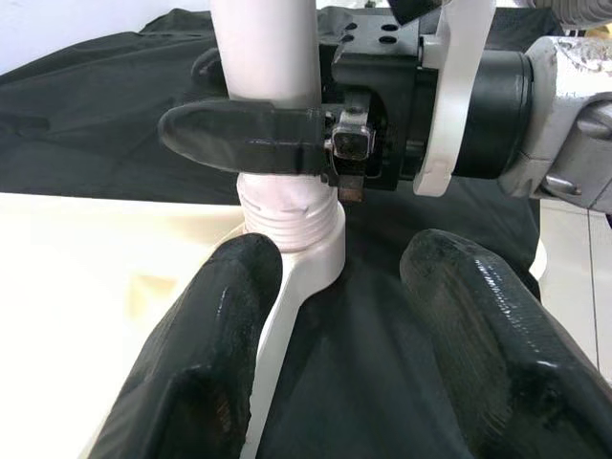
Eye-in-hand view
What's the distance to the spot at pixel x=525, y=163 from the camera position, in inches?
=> 5.0 inches
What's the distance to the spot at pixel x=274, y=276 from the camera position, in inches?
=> 3.6 inches
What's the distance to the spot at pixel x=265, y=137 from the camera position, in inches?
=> 5.0 inches
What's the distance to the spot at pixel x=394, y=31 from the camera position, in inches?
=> 4.9 inches
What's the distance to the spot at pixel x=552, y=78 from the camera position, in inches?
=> 4.5 inches
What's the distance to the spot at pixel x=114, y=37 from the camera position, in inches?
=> 21.1 inches
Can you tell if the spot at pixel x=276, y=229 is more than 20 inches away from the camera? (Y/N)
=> N
